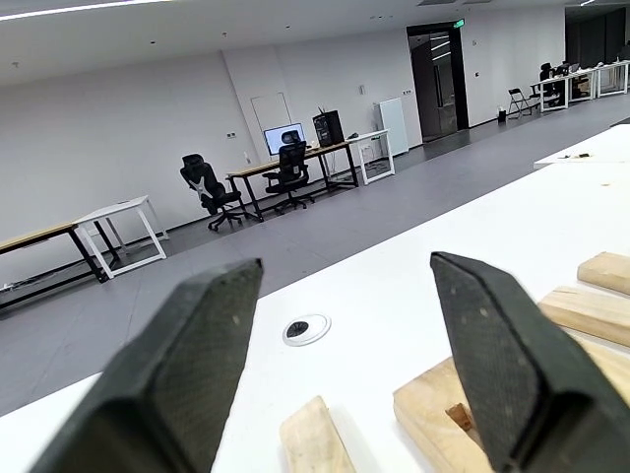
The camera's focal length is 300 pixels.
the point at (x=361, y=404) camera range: 249 mm
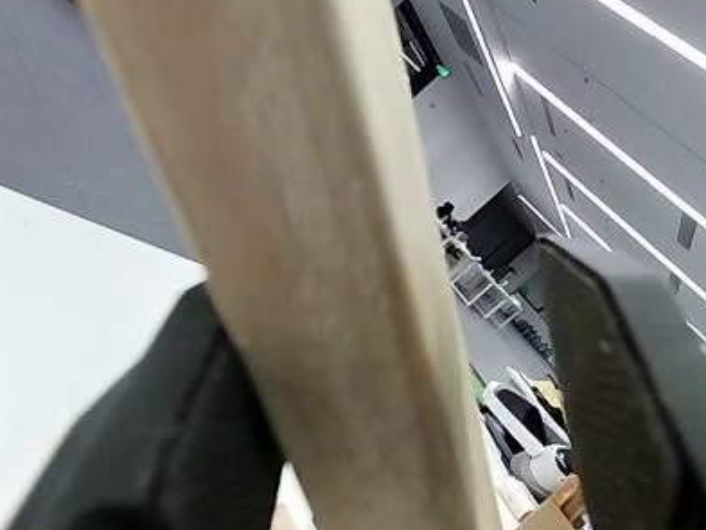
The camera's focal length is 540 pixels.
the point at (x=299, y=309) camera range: 65 mm
